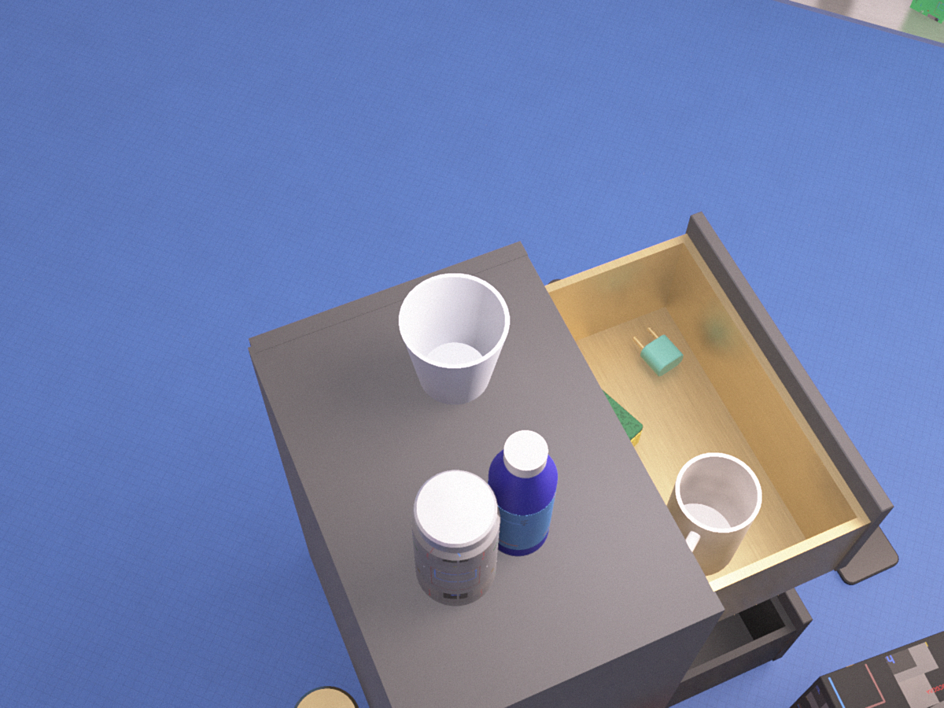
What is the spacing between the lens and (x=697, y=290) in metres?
1.160

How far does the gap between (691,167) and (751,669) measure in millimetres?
737

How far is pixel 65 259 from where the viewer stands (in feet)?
5.533

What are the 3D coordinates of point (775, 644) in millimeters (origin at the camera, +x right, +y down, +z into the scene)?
(329, 315, 1323)

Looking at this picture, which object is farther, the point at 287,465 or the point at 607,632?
the point at 287,465

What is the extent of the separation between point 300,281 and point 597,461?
30.90 inches

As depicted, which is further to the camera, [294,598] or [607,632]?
[294,598]

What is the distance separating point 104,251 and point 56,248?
0.220 ft

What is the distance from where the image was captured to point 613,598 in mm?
932

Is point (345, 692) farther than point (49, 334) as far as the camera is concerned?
No

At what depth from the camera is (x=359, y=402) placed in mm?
1013

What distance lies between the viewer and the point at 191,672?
140.7 centimetres

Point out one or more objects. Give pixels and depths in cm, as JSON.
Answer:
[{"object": "mug", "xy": [716, 505], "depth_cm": 112.9}, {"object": "bottle", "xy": [523, 492], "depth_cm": 85.4}]

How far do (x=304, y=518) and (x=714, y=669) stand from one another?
0.465 meters

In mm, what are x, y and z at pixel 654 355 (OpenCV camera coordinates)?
(180, 1, 1199)

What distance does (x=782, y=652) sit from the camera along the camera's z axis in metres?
1.376

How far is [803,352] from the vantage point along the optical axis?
5.332ft

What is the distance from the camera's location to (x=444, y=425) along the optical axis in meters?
1.003
